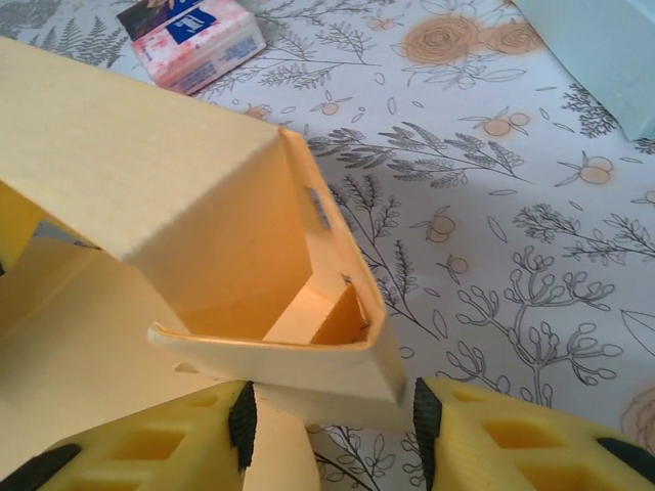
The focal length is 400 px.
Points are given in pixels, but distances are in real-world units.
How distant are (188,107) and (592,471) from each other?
101 mm

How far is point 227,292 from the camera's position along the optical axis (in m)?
0.091

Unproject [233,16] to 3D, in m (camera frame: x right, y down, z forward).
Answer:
(-0.060, -0.142, 0.246)

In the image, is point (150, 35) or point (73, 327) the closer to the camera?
point (73, 327)

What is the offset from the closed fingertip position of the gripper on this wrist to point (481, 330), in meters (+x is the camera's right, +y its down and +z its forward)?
(0.054, -0.004, 0.053)

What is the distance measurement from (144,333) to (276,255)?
0.366 ft

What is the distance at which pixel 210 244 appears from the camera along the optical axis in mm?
82

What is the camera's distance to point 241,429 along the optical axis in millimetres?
80

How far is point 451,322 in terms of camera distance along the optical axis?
0.495 ft

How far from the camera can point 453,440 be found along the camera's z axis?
2.66 inches

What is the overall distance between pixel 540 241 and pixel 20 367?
0.236 meters

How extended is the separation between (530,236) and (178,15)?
260 mm

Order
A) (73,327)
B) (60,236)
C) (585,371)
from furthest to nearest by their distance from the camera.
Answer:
1. (60,236)
2. (73,327)
3. (585,371)

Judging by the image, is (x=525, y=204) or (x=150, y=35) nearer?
(x=525, y=204)

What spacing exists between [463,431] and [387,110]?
181mm

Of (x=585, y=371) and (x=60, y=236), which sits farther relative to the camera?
(x=60, y=236)

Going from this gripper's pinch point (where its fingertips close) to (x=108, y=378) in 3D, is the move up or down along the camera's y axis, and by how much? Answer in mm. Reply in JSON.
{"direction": "down", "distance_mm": 22}

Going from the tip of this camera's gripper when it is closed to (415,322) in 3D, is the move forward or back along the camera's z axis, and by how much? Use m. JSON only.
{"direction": "forward", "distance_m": 0.061}

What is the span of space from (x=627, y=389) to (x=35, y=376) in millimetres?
236

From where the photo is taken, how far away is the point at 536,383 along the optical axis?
13.4 cm

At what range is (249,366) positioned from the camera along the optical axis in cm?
8.4

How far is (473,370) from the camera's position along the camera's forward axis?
14.1 cm

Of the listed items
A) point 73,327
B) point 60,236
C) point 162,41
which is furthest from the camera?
point 162,41

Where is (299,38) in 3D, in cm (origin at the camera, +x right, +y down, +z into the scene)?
(-2.1, -13.9, 26.7)

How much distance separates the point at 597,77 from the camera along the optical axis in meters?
0.177

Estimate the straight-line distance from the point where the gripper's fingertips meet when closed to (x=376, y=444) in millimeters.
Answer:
57

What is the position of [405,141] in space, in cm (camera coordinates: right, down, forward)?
(3.8, -5.2, 20.0)
